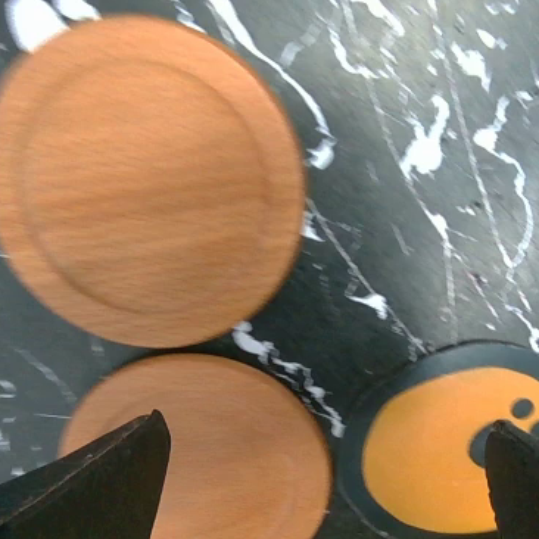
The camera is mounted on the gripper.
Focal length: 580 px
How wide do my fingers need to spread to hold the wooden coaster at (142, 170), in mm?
88

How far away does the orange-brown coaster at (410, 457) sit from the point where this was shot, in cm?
20.0

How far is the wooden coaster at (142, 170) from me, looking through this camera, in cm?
15.9

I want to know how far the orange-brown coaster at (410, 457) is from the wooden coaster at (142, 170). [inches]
4.9

